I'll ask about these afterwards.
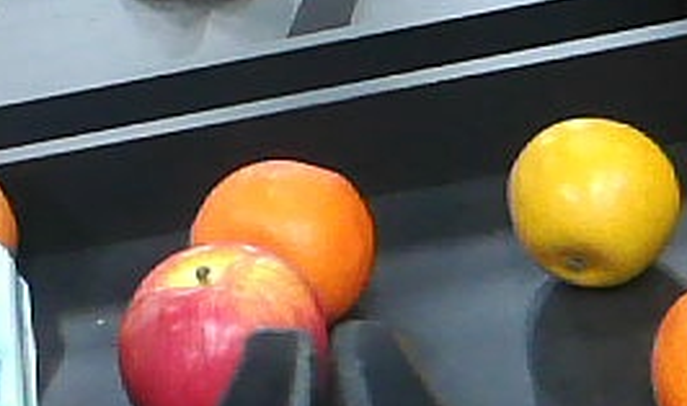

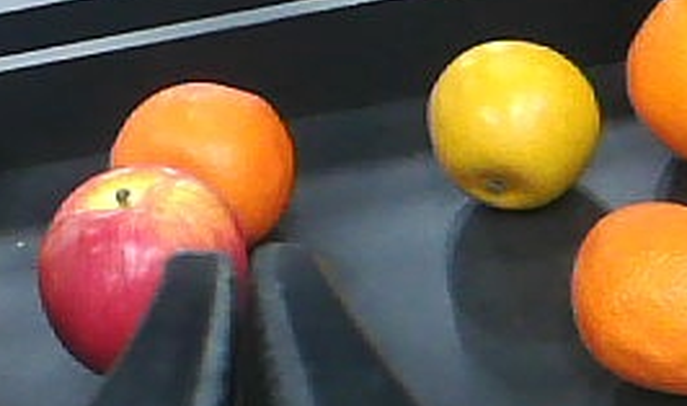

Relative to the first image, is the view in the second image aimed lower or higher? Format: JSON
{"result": "lower"}
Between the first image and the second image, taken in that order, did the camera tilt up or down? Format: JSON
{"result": "down"}
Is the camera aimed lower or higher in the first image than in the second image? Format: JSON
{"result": "higher"}
